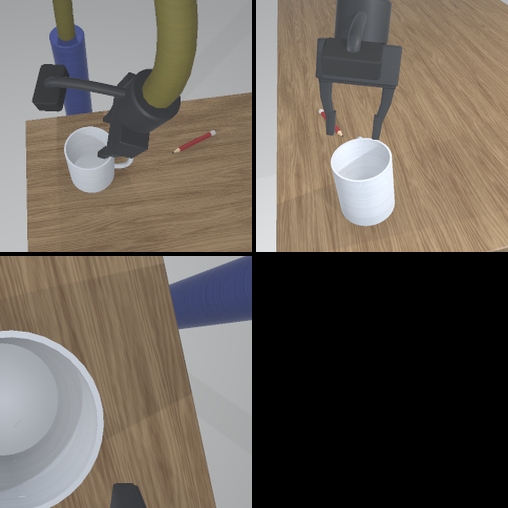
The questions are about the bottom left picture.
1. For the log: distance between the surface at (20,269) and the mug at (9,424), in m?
0.111 metres
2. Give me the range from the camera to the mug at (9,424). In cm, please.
25.3 centimetres
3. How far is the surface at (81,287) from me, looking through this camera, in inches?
10.6 inches
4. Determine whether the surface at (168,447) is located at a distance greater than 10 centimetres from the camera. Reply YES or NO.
YES
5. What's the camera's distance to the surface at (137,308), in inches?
11.3 inches
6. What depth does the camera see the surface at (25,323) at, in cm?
25.6 centimetres
